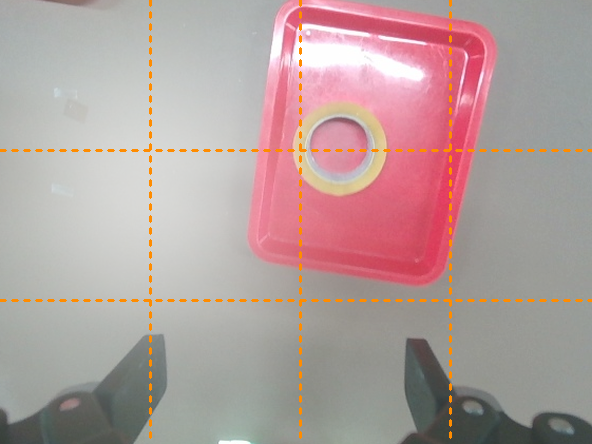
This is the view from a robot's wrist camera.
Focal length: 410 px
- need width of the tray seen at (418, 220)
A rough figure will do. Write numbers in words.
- twenty-seven centimetres
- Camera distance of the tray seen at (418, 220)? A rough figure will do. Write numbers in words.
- fifty-five centimetres
